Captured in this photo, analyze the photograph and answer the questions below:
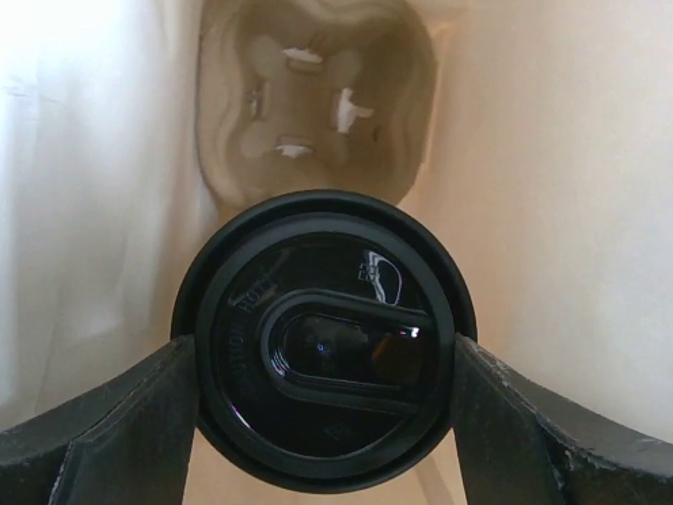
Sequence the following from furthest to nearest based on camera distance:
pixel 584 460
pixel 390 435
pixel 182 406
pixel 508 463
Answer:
pixel 390 435, pixel 182 406, pixel 508 463, pixel 584 460

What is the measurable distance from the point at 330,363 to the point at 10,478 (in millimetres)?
99

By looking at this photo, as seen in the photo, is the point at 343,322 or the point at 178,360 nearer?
the point at 178,360

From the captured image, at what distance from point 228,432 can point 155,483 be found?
4.5cm

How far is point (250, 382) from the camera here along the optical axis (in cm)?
14.3

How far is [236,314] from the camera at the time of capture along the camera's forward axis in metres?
0.143

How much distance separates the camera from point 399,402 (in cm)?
14.5

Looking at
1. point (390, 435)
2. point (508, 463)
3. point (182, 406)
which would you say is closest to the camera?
point (508, 463)

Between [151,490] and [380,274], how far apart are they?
81 mm

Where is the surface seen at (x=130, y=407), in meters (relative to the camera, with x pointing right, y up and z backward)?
(-0.035, -0.027, -0.089)

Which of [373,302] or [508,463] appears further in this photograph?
[373,302]

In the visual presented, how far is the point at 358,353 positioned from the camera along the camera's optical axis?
14.8 cm

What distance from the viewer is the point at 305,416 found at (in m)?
0.145

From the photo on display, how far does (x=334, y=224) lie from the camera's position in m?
0.148

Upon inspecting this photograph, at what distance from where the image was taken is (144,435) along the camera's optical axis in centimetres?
9.3

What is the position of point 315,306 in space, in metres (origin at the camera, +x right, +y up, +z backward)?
(-0.006, -0.015, -0.145)

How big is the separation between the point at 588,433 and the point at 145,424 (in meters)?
0.074

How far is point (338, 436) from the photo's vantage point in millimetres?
146

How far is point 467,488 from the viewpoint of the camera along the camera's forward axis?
11.6cm

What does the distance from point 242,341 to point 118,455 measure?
0.063m

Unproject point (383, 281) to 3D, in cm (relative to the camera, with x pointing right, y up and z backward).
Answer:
(1.3, -0.8, -15.0)

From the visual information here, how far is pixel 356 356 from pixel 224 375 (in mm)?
36

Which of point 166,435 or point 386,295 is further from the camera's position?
point 386,295
